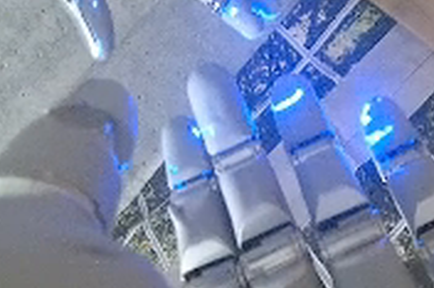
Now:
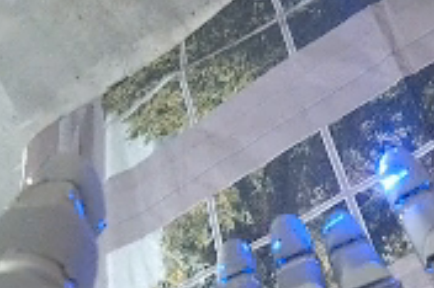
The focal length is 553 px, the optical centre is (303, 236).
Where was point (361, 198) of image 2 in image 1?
out of view
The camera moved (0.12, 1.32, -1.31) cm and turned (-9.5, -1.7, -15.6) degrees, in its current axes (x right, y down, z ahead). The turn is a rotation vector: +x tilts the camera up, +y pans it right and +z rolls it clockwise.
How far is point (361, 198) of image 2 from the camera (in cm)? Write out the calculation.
In image 1: out of view, so can't triangulate
Depth by eye ≈ 70.6 cm
